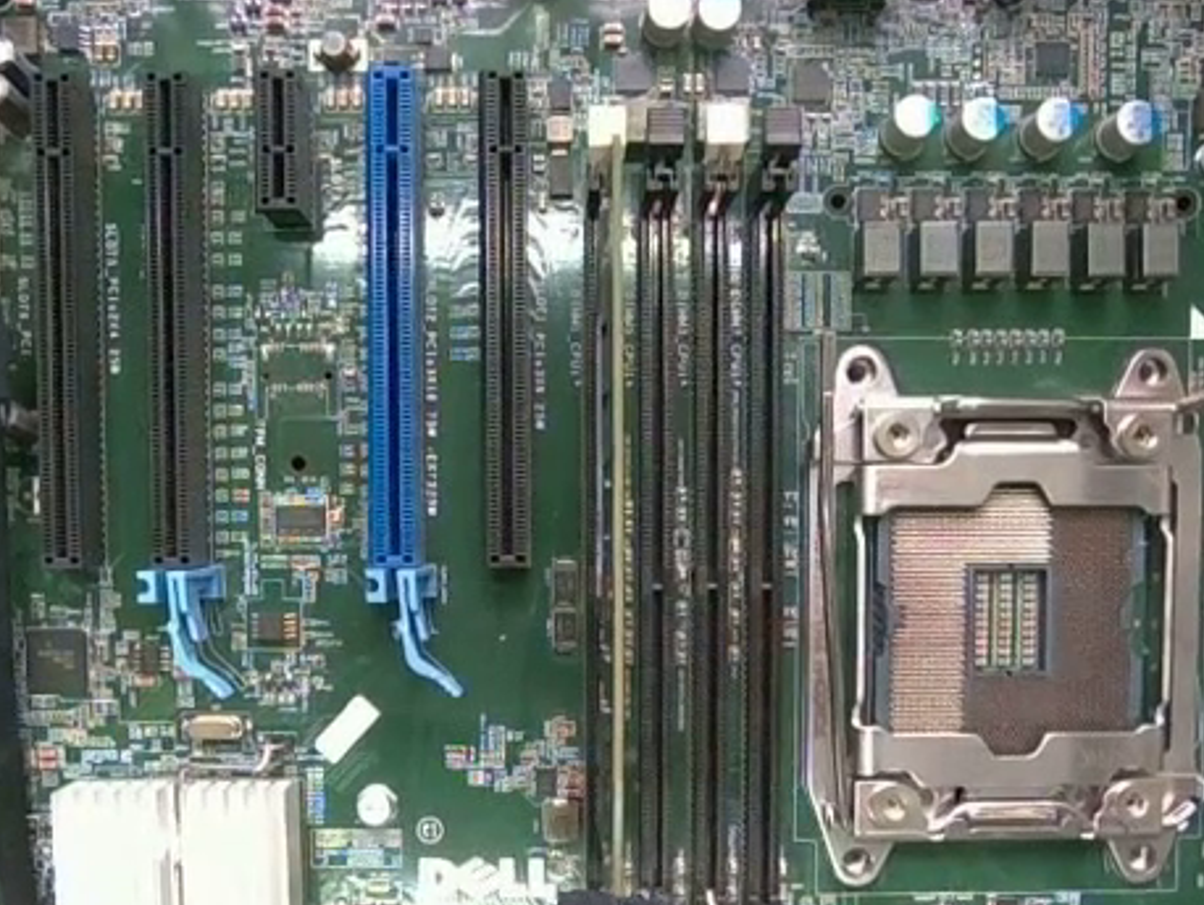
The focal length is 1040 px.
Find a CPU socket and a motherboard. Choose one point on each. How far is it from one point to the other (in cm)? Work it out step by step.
CPU socket: at (1005, 595), depth: about 19.7 cm
Motherboard: at (605, 427), depth: about 19.6 cm
Gap in the image plane: about 8.3 cm
Depth gap = 19.7 - 19.6 = 0.1 cm
Distance = sqrt(gap in the image plane^2 + depth gap^2) = sqrt(8.3^2 + 0.1^2) = 8.3 cm
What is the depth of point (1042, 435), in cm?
19.5
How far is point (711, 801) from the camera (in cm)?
19.9
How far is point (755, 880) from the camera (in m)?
0.20
